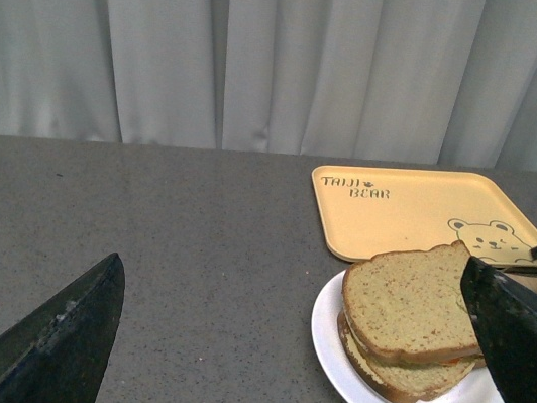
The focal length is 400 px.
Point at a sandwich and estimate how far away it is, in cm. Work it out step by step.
Location: (407, 335)
Endpoints: (397, 252), (422, 399)
Size in pixels = sqrt((422 - 397)^2 + (399 - 252)^2) = 149 px
Real size ≈ 13.7 cm
Distance from the camera = focal length * real size / size in pixels = 400 * 13.7 / 149 = 36.8 cm
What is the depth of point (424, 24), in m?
0.607
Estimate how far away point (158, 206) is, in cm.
58.8
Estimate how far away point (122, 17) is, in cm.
61.5
